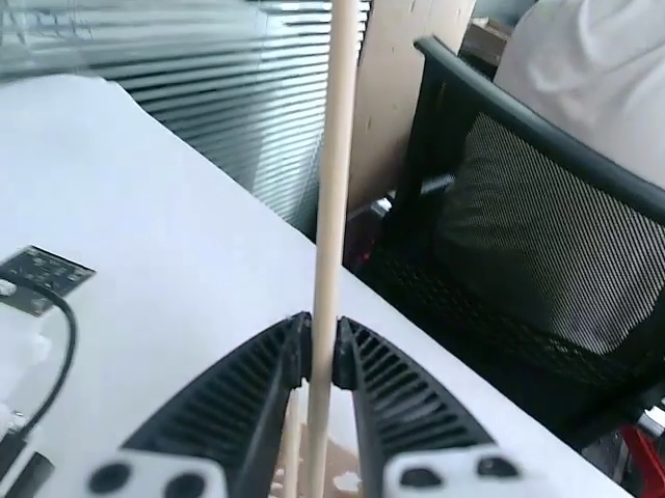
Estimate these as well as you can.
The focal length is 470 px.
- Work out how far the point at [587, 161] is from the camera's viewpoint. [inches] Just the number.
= 18.8
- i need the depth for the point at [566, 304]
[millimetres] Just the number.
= 572
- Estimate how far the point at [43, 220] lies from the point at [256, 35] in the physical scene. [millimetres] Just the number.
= 524
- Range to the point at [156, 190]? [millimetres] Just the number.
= 503
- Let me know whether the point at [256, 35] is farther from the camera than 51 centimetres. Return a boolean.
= true
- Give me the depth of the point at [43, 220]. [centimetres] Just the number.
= 43.1
